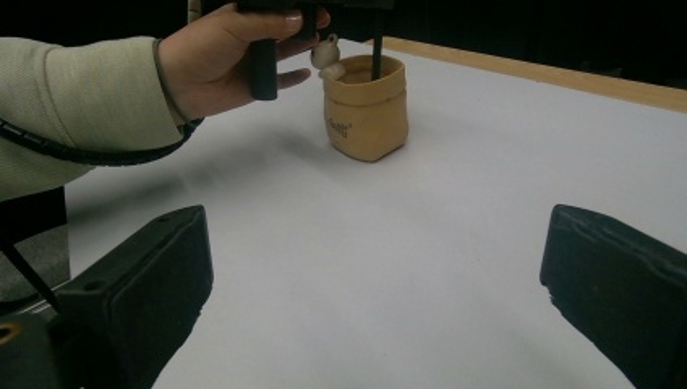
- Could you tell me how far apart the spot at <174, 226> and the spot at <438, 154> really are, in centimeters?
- Straight line: 28.7 cm.
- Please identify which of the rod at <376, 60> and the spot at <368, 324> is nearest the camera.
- The spot at <368, 324>.
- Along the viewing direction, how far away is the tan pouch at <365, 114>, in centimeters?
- About 30.5 cm.
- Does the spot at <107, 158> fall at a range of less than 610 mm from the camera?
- Yes
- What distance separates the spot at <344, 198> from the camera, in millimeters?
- The depth is 299 mm.
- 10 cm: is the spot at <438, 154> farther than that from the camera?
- Yes
